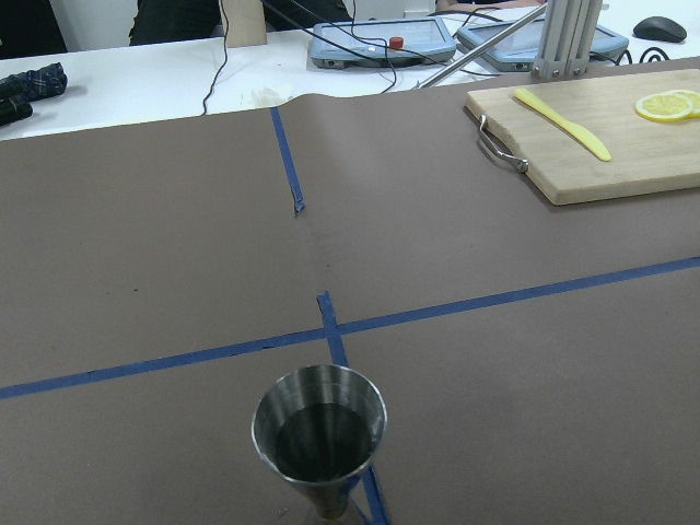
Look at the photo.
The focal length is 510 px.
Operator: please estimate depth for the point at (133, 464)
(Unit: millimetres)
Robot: 295 mm
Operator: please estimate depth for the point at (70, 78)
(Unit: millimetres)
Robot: 1052 mm
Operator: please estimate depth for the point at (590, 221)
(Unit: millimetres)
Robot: 454 mm
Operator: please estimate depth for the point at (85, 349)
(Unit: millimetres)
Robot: 361 mm
